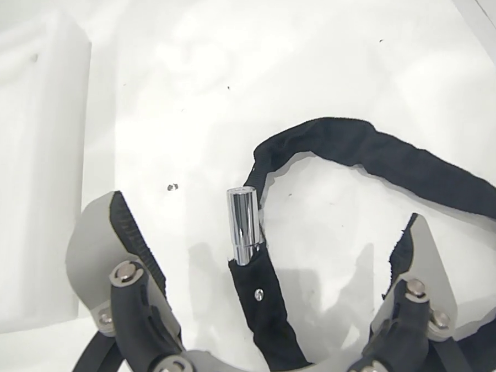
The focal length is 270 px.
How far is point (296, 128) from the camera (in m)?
0.193
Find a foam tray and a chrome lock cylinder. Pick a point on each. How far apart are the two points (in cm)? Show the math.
Foam tray: pixel (6, 126), depth ≈ 21.9 cm
Chrome lock cylinder: pixel (242, 226), depth ≈ 16.4 cm
Offset in the image plane ≈ 23.3 cm
Depth offset = 21.9 − 16.4 = 5.5 cm
Distance = √(offset in the image plane² + depth offset²) = √(23.3² + 5.5²) = 23.9 cm
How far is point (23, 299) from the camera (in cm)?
16.0
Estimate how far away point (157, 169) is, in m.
0.217
